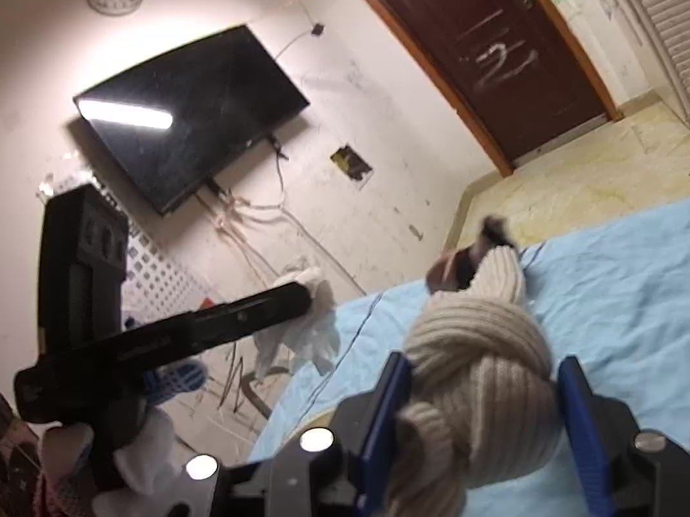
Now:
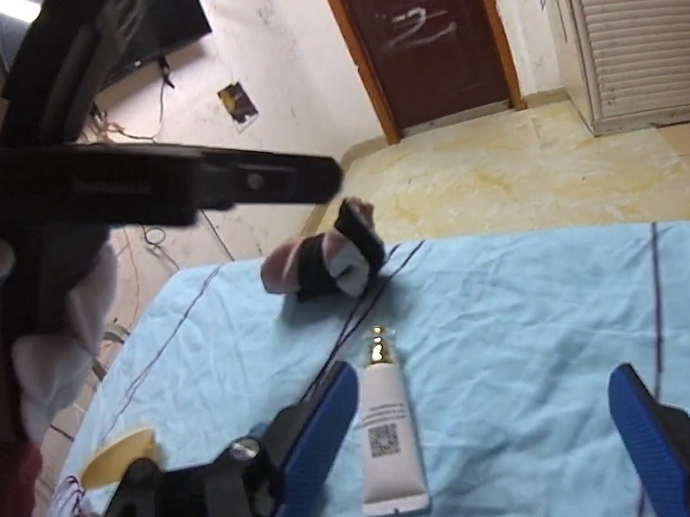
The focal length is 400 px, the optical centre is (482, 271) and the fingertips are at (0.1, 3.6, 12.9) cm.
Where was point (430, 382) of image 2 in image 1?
[560, 330]
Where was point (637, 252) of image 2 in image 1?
out of view
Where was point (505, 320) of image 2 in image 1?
[607, 280]
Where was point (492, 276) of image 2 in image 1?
[595, 253]
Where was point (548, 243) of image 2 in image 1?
[633, 223]
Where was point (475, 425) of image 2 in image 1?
[592, 349]
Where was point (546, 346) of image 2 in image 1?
[634, 289]
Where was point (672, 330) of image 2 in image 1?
out of view
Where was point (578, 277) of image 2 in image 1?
[654, 241]
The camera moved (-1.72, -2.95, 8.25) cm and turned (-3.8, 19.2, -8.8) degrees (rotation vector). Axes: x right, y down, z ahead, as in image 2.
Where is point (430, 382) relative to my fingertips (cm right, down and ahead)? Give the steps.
In image 1: (560, 330)
Lens distortion: small
Corrected for the turn = (560, 330) rotated by (3.8, -19.2, 8.8) degrees = (417, 304)
Disparity in y = 304 - 382 = -78 px
Pixels from centre = 304 - 271 = 33 px
Depth = (focal length * move down - pixels from centre * move ahead) / disparity = (400 * (-2.95) - 33 * 8.25) / (-78) = (-1180 - 272.25) / (-78) = -1452.25 / (-78) = 18.6 cm
Right of the camera ≈ -2.5 cm
Down from the camera ≈ 5.3 cm
Offset = (right, down, depth) - fingertips = (-2.5, 5.3, 18.6) - (0.1, 3.6, 12.9) = (-2.6, 1.7, 5.7) cm
Between the fingers? no
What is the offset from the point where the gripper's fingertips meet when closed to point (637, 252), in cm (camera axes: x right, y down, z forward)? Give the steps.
In image 1: out of view, so can't triangulate
Estimated depth ≈ 19.5 cm
Right of the camera ≈ 8.0 cm
Down from the camera ≈ -1.0 cm
Offset = (right, down, depth) - fingertips = (8.0, -1.0, 19.5) - (0.1, 3.6, 12.9) = (7.9, -4.6, 6.6) cm
Between the fingers? no
